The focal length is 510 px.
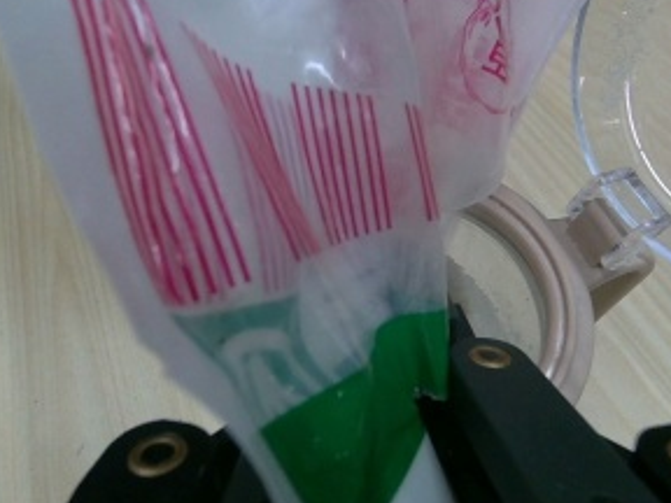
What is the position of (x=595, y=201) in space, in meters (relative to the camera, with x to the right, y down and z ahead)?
(0.061, -0.012, 0.118)

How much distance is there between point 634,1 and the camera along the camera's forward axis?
105 millimetres

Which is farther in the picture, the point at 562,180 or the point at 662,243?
the point at 562,180

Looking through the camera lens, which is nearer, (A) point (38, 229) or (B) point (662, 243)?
(B) point (662, 243)

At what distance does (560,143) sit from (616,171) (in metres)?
0.156

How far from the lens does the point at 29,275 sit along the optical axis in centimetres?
22.3

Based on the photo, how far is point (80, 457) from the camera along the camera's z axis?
0.187 m

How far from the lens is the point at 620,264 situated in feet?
0.397

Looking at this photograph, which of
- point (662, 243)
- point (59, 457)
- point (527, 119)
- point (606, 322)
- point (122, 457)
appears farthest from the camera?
point (527, 119)

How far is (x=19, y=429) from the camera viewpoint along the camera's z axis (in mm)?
192

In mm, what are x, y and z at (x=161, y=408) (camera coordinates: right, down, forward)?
(-67, 61, 196)

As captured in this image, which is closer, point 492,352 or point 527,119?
point 492,352

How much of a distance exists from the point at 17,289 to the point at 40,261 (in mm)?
15

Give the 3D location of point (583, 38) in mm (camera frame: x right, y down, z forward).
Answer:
(54, -46, 109)

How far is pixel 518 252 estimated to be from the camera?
124mm

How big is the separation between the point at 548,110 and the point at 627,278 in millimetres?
164

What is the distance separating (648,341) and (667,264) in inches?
1.60

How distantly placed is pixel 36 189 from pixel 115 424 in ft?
0.416

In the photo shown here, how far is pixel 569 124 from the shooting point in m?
0.264

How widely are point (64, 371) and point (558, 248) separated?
0.188 metres

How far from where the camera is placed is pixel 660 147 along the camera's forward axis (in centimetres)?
25.6

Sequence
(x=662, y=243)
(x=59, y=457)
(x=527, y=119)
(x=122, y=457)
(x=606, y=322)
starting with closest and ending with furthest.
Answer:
(x=122, y=457) < (x=662, y=243) < (x=59, y=457) < (x=606, y=322) < (x=527, y=119)

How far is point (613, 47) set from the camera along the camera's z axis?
11.0 centimetres
